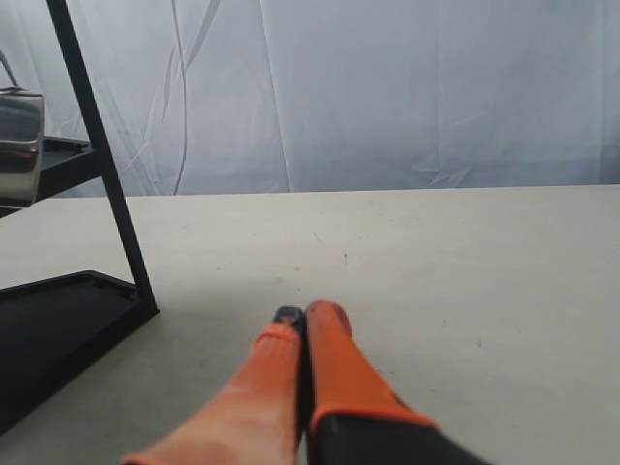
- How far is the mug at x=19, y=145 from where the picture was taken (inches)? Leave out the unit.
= 11
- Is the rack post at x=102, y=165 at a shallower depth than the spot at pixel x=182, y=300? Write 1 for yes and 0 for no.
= 1
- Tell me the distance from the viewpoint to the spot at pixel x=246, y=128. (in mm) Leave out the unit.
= 783
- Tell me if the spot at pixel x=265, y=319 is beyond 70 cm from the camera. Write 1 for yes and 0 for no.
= 0
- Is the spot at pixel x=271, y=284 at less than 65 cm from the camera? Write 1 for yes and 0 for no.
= 1
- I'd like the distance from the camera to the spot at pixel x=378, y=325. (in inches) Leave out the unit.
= 17
